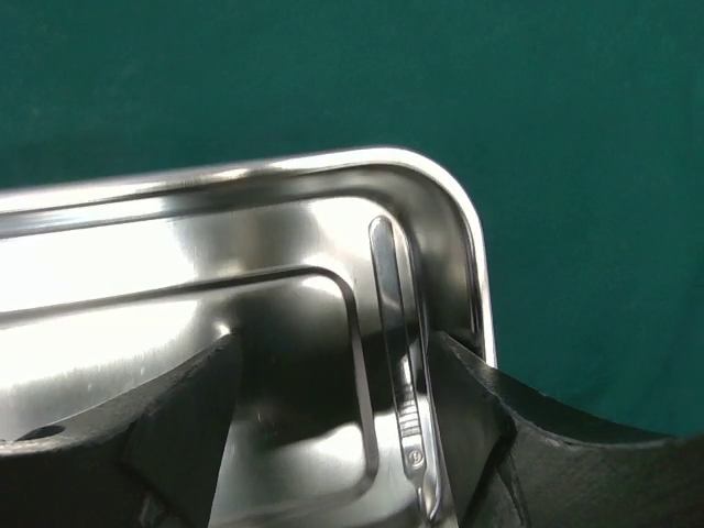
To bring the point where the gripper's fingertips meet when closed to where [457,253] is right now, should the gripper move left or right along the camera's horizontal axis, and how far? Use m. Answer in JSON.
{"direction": "right", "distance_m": 0.041}

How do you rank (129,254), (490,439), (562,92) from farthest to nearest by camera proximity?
(562,92) > (129,254) > (490,439)

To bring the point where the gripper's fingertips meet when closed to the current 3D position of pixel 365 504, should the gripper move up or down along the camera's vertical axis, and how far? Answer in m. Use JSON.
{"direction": "down", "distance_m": 0.062}

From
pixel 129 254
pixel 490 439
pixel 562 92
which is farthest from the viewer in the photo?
pixel 562 92

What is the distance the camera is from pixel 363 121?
15.8cm

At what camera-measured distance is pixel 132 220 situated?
5.38 inches

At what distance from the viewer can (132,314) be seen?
141 mm

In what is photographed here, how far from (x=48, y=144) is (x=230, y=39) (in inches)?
2.76

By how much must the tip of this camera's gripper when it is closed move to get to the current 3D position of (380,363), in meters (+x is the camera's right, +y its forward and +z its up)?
(0.016, 0.004, -0.010)

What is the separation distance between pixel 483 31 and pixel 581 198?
3.05 inches

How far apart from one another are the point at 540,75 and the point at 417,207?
0.08 m

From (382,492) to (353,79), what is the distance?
0.496 feet

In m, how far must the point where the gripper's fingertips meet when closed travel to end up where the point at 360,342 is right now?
0.009

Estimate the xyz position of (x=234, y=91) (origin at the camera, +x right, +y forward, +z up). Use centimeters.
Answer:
(-4.4, 15.0, 6.2)

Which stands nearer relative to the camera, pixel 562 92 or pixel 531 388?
pixel 531 388

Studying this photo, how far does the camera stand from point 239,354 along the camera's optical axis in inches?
5.60

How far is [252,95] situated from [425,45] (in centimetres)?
6.7

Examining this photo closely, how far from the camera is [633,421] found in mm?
185

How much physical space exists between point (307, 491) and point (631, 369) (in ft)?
0.47

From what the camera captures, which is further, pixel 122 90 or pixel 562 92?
pixel 562 92

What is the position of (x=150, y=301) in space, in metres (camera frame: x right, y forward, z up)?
(-0.069, 0.141, -0.011)

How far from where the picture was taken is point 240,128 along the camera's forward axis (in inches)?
5.93

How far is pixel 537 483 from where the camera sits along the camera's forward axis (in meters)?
0.06

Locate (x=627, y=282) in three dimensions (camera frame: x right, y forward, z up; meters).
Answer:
(0.115, 0.181, -0.006)

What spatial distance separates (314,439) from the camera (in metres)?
0.15

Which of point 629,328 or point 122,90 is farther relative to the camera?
point 629,328

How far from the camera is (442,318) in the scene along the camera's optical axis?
149mm
